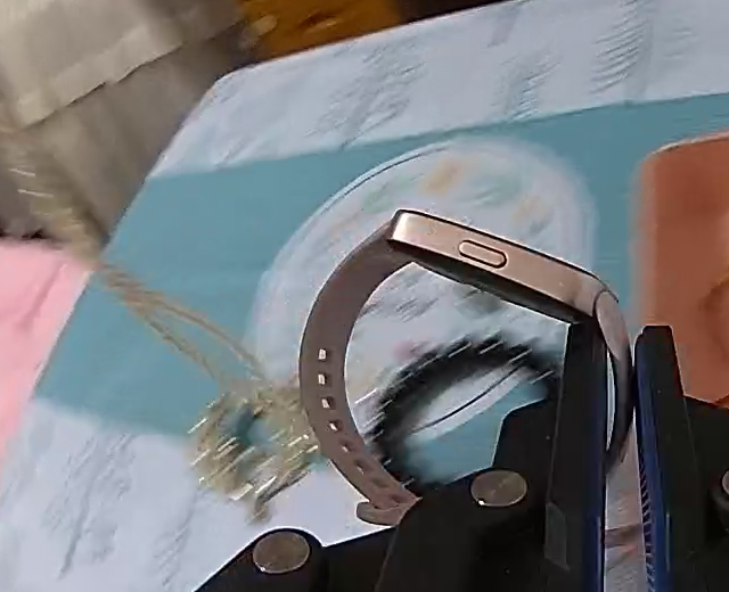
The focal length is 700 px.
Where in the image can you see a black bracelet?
(458, 366)

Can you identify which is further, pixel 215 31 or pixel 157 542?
pixel 215 31

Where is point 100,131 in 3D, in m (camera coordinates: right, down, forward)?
(-0.654, -0.350, 1.563)

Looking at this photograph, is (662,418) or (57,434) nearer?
(662,418)

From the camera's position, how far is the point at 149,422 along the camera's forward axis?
0.42 m

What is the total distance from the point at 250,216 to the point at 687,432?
436 millimetres

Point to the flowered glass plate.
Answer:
[514,194]

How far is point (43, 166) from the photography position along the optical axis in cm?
179.8

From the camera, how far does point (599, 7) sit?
0.44 meters

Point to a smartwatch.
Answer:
[467, 252]

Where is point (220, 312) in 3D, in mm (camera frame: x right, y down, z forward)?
(-95, 13, 448)

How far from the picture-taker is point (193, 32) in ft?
4.25

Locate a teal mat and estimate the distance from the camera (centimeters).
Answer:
[205,239], 51.2 centimeters

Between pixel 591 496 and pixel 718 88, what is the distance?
33.8cm

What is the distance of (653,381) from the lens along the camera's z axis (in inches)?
3.90

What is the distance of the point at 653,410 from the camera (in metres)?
0.09

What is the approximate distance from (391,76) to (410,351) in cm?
26.3

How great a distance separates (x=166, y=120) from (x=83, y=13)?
29.3 centimetres

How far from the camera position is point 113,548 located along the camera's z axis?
37.5 cm

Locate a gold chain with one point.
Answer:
(171, 320)

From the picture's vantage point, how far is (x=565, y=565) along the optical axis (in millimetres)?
72

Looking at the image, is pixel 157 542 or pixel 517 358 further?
pixel 157 542
